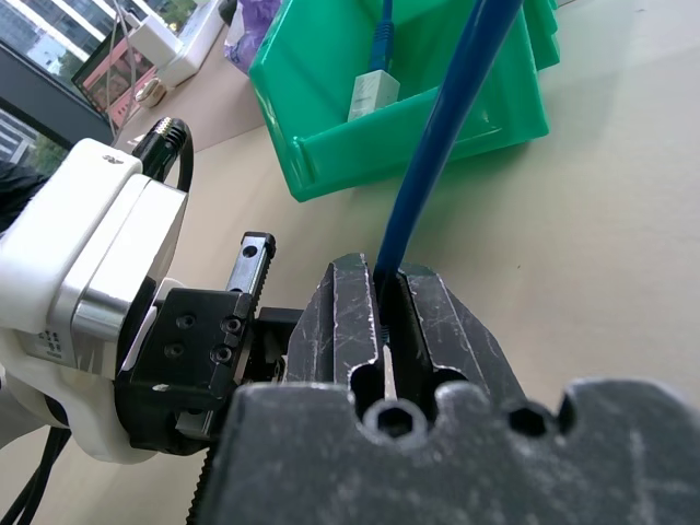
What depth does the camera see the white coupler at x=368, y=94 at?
23.7cm
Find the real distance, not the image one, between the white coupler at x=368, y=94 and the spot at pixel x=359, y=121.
5.8cm
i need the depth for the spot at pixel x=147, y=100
59.6cm
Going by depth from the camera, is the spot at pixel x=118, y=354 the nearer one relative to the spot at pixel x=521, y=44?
Yes
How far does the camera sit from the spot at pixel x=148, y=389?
12.3cm
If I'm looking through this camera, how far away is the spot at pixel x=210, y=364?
12.8cm
